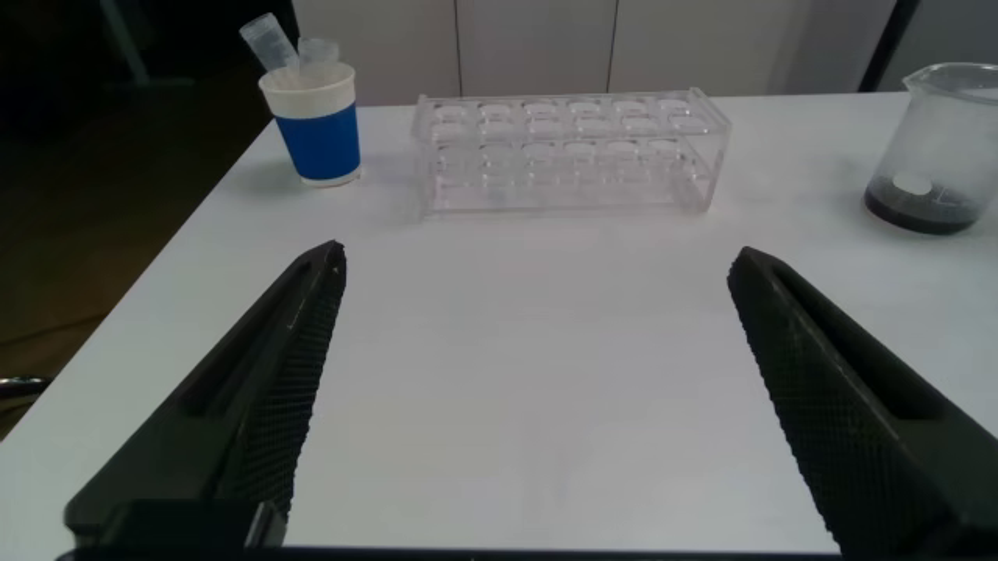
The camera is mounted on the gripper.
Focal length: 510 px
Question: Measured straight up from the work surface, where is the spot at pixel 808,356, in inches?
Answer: 6.3 inches

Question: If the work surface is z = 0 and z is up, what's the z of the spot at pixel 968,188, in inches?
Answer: 1.7 inches

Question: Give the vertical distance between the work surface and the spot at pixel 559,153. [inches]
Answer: 1.9 inches

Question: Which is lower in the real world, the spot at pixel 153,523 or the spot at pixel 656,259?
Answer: the spot at pixel 656,259

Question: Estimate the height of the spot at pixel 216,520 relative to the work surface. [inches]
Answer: 6.8 inches

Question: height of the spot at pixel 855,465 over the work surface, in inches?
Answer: 6.2 inches

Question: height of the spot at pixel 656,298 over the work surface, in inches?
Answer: 0.0 inches

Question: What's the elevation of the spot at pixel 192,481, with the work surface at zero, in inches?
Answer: 6.8 inches

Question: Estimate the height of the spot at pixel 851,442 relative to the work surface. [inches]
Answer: 6.3 inches

